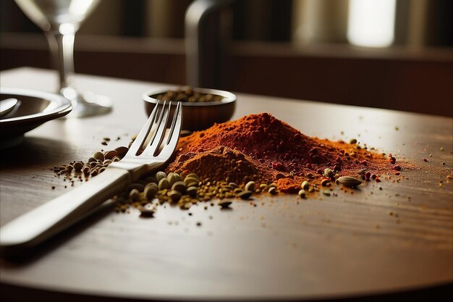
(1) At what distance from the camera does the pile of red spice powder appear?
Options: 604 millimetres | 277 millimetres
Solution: 604 millimetres
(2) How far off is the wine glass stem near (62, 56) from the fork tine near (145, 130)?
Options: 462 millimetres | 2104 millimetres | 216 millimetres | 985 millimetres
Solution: 216 millimetres
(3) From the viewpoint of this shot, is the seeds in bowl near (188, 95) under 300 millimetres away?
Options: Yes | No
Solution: No
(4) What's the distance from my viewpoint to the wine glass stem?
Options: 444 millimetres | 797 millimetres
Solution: 797 millimetres
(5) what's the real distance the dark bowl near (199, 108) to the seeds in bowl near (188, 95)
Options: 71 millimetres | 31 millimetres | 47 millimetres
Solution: 47 millimetres
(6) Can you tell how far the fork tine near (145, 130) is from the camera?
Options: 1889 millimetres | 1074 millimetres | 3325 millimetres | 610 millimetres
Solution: 610 millimetres
